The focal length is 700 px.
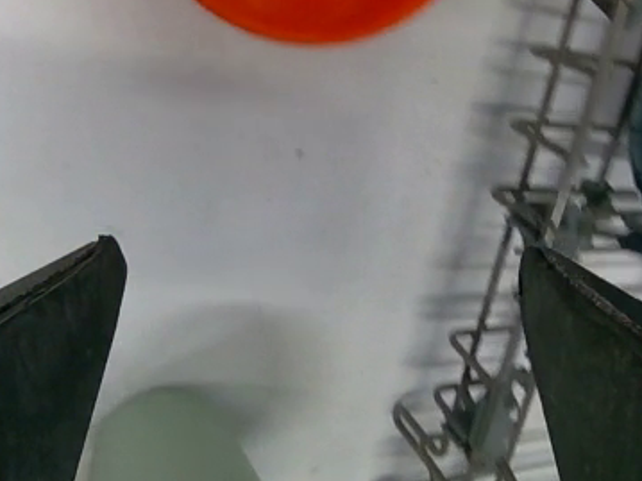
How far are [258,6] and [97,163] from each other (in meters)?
0.09

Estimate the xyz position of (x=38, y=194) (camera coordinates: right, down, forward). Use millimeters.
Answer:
(-100, -17, 250)

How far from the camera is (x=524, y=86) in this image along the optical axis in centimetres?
30.3

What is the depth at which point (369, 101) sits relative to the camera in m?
0.28

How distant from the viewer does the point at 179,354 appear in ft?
1.00

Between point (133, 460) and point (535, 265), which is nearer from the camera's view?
point (535, 265)

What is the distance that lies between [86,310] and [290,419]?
0.752ft

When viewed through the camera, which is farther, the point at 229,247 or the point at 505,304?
the point at 505,304

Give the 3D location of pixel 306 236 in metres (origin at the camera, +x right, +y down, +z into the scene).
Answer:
(-0.006, -0.002, 0.300)

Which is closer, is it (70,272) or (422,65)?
(70,272)

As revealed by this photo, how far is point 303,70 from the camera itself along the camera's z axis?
0.863 ft

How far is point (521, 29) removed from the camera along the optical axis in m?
0.29

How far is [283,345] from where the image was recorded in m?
0.32

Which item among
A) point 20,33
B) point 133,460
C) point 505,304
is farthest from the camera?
point 505,304

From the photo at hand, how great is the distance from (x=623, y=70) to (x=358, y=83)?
12.0cm

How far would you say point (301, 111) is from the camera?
0.888 feet

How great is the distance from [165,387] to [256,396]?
4.4 cm

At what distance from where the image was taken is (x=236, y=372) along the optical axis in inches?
12.67

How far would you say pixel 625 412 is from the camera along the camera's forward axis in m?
0.09

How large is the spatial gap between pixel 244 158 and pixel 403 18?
93 millimetres

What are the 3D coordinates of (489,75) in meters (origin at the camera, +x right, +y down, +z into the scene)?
(0.072, -0.071, 0.293)

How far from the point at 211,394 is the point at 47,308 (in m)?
0.21

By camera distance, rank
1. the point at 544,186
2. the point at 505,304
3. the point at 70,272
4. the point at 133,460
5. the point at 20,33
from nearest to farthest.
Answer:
the point at 70,272 < the point at 20,33 < the point at 133,460 < the point at 544,186 < the point at 505,304
